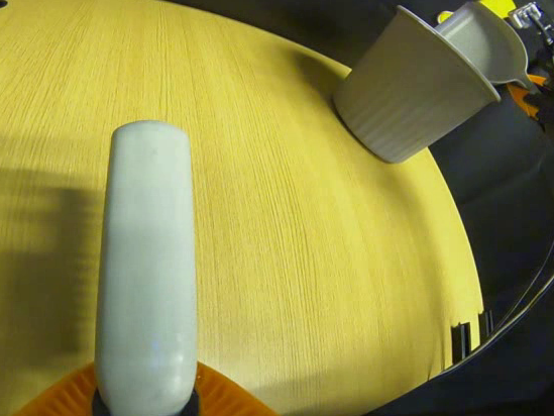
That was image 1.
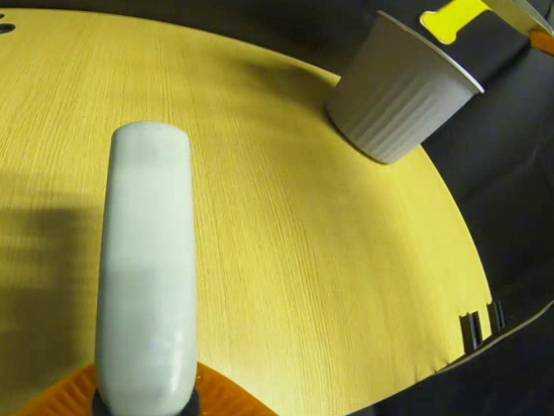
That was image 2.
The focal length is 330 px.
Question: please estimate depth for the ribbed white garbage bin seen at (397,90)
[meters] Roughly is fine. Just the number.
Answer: 0.40

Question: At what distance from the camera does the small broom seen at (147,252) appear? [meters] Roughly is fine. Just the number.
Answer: 0.11

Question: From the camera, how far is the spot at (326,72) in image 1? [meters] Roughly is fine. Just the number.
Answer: 0.59

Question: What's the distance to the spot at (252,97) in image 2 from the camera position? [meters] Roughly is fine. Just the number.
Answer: 0.45

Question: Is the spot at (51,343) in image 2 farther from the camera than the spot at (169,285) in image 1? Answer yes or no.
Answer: Yes

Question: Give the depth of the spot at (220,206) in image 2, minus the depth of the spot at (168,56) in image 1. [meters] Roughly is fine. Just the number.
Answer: -0.05

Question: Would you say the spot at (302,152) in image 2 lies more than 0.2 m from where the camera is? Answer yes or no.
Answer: Yes

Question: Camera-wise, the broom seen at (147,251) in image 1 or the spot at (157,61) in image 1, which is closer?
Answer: broom seen at (147,251) in image 1

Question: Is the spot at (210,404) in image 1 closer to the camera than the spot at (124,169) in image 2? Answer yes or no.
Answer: Yes

